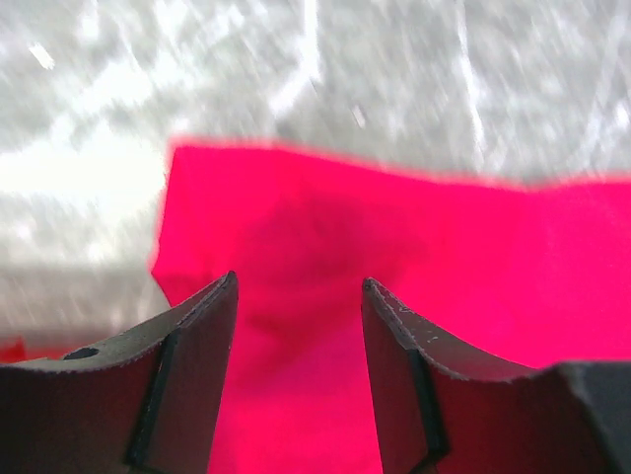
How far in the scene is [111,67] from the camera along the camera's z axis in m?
0.207

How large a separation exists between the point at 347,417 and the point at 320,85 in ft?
0.709

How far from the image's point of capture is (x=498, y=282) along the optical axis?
27.1cm

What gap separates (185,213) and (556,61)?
291 mm

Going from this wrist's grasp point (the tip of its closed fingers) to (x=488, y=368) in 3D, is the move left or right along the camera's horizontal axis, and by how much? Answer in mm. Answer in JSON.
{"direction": "right", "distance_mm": 36}

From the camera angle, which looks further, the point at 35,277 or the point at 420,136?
the point at 420,136

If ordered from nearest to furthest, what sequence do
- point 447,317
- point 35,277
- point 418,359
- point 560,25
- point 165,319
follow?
point 418,359
point 165,319
point 35,277
point 447,317
point 560,25

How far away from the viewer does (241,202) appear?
227mm

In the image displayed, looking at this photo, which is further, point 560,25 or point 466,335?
point 560,25

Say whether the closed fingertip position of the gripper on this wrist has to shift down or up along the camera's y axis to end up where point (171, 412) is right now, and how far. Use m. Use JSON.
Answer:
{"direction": "down", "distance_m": 0.020}

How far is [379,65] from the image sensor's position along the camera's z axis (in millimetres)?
250

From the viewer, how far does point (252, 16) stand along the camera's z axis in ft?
0.740

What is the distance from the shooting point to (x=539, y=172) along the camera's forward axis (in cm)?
29.2

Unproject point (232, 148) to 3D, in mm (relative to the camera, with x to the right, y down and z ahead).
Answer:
(-48, -54, 227)

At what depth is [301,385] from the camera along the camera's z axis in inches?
9.58

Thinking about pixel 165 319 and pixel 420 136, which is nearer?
pixel 165 319

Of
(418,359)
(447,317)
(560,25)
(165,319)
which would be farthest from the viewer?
(560,25)

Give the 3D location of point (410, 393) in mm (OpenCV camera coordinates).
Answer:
(19, 30, 76)

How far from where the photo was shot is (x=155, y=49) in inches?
8.37

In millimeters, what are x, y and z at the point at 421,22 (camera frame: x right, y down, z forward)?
(72, -145, 255)

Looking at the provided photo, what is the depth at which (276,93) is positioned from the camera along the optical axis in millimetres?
233

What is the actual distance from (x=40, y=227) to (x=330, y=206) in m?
0.160

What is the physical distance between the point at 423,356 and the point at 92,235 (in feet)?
0.656

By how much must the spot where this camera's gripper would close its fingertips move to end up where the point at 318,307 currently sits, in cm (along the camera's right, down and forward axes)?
(0.9, 2.4, 9.0)

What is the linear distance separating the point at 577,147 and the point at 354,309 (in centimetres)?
22.2

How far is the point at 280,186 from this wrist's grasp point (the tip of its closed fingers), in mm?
96

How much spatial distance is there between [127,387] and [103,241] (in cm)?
17.3
